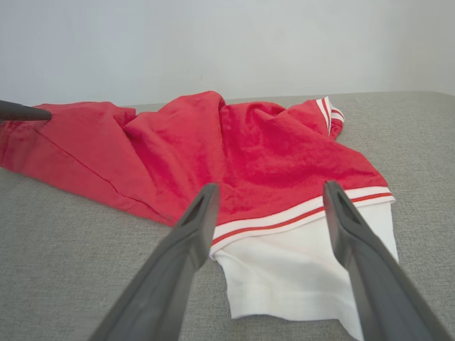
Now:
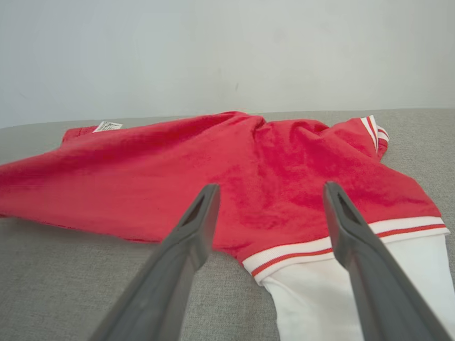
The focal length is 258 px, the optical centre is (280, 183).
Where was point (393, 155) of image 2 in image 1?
[348, 135]
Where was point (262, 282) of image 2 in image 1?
[214, 256]
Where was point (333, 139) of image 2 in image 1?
[286, 119]
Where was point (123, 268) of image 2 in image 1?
[73, 253]
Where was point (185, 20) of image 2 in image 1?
[142, 4]
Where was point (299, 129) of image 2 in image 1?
[254, 111]
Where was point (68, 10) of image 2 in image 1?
out of view
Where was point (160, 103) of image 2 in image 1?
[121, 93]
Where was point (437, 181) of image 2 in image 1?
[387, 157]
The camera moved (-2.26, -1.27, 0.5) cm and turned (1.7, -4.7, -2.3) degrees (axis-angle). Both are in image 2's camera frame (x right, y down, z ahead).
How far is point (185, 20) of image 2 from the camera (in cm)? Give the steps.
Match in image 1: (142, 4)
Lens distortion: small
With the camera's turn undone = (142, 4) rotated by (-1.7, 4.7, 2.3) degrees = (177, 17)
Disparity in x = 177 - 185 = -8 px, too small to triangulate
Estimated depth: about 53.4 cm
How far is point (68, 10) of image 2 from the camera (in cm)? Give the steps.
Match in image 1: out of view, so can't triangulate
Estimated depth: about 53.4 cm
